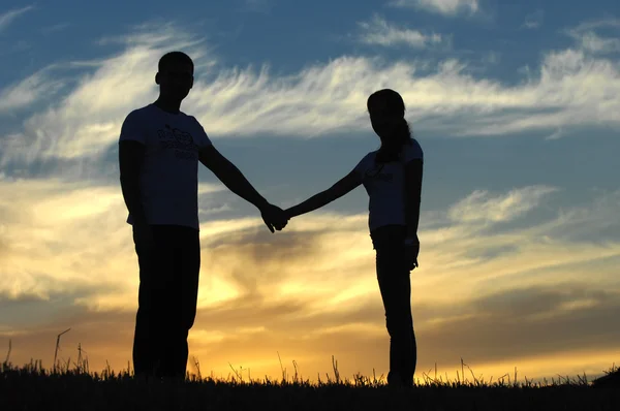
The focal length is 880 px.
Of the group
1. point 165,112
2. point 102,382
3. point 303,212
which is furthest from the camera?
point 303,212

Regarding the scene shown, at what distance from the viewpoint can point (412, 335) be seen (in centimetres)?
877

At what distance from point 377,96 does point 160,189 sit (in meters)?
2.51

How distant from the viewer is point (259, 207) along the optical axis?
10305 mm

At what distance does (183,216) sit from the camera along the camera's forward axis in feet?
26.8

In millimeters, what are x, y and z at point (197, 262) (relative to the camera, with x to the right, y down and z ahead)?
(-1063, 544, 8383)

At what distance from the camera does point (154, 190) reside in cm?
810

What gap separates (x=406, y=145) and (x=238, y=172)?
6.11ft

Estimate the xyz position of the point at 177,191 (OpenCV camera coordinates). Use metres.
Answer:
(-1.22, -0.13, 8.14)

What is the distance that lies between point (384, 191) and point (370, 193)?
27 centimetres

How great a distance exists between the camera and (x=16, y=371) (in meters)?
7.22

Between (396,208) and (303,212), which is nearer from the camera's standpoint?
(396,208)

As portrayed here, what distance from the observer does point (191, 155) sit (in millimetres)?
8430

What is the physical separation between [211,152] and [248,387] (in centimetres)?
259

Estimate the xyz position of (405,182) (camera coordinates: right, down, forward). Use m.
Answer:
(0.96, -0.23, 8.89)

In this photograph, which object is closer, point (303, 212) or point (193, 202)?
point (193, 202)

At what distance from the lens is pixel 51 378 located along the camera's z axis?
23.2 feet

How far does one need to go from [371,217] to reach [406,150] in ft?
2.52

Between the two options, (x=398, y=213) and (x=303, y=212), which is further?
(x=303, y=212)

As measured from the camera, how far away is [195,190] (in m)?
8.34

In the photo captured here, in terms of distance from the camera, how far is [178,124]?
848cm

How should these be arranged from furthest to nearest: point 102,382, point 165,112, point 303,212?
point 303,212 → point 165,112 → point 102,382

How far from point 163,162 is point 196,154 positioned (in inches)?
18.1
